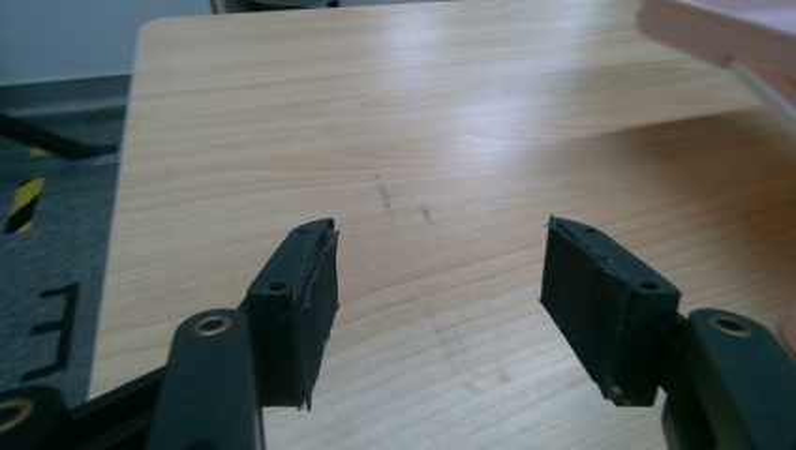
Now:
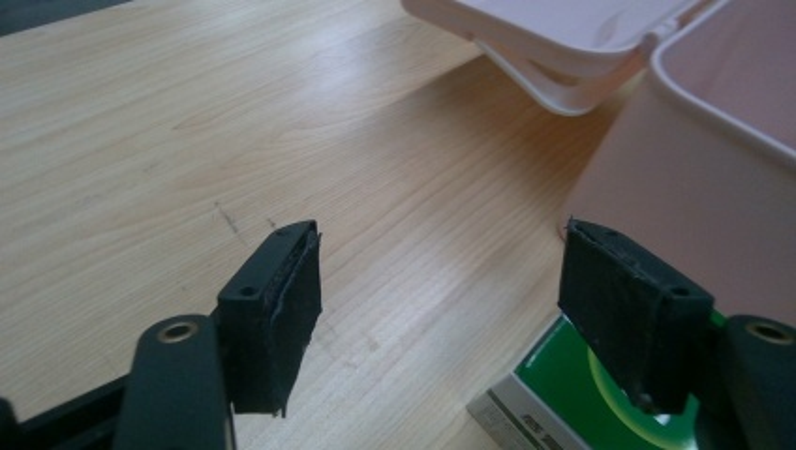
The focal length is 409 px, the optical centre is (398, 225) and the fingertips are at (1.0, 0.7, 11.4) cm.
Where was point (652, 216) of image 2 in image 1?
out of view
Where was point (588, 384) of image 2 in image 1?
out of view
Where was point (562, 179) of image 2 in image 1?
[791, 273]
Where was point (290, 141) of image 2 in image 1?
[464, 143]
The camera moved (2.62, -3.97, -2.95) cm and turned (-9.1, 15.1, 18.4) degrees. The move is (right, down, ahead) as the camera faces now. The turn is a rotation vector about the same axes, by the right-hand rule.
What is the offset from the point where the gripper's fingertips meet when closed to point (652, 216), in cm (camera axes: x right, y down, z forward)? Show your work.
Same point in image 1: out of view, so can't triangulate
Estimated depth ≈ 21.7 cm
Right of the camera = (x - centre x) × depth / focal length = (652 - 398) × 21.7 / 409 = 13.5 cm
Down from the camera = (y - centre y) × depth / focal length = (216 - 225) × 21.7 / 409 = -0.5 cm
Offset = (right, down, depth) - fingertips = (13.5, -0.5, 21.7) - (1.0, 0.7, 11.4) = (12.5, -1.2, 10.3) cm
Between the fingers? no
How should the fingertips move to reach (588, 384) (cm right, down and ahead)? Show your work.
Same point in image 1: out of view, so can't triangulate
Estimated depth ≈ 14.7 cm
Right of the camera = (x - centre x) × depth / focal length = (588 - 398) × 14.7 / 409 = 6.8 cm
Down from the camera = (y - centre y) × depth / focal length = (384 - 225) × 14.7 / 409 = 5.7 cm
Offset = (right, down, depth) - fingertips = (6.8, 5.7, 14.7) - (1.0, 0.7, 11.4) = (5.8, 5.0, 3.3) cm
Between the fingers? no
